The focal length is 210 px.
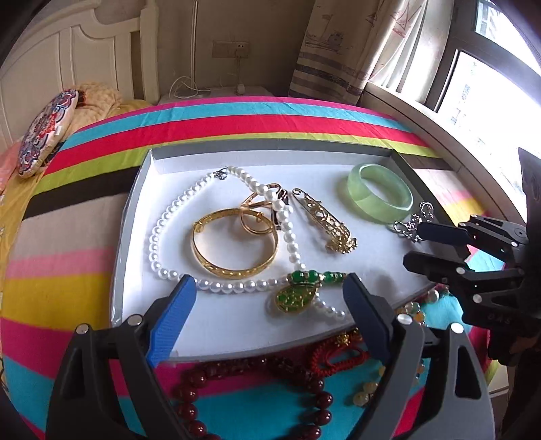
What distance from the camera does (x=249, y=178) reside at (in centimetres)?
17.1

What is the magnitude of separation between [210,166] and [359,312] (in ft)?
0.575

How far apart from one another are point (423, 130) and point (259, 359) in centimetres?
61.7

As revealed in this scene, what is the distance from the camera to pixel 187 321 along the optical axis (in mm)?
107

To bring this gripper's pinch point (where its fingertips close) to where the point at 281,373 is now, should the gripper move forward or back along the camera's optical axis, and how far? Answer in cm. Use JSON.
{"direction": "back", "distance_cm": 3.4}

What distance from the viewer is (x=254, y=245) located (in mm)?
147

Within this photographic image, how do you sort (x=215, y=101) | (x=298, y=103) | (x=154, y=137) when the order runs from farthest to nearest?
(x=298, y=103) > (x=215, y=101) > (x=154, y=137)

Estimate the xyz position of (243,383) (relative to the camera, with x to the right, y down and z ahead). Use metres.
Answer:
(-0.015, 0.090, 0.091)

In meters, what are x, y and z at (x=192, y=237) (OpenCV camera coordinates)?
(-0.054, 0.010, 0.139)

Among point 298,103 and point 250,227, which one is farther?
point 298,103

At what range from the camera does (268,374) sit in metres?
0.097

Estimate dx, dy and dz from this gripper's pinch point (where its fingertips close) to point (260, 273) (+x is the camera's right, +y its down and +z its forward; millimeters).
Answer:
(-6, -2, 4)

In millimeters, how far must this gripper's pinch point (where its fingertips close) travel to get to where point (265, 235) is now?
34

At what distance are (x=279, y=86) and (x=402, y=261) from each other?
43.23 inches

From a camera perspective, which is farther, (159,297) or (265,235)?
(265,235)

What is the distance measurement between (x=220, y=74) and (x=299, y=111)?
2.448 ft

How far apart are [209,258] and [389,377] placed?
0.123 metres

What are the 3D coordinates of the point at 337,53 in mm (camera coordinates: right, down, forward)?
(255, -643, 570)

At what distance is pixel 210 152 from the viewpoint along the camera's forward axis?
184 mm

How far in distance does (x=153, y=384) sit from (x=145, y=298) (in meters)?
0.084

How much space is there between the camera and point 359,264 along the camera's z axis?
0.150m

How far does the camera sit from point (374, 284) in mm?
141

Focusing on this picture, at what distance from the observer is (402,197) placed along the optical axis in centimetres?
19.1

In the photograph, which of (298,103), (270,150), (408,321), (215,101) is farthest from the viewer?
(298,103)

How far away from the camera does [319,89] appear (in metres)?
0.682

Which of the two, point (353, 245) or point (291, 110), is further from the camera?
point (291, 110)

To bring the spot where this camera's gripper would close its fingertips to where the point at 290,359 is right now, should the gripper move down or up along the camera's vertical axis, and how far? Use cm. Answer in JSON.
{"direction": "down", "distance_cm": 4.4}
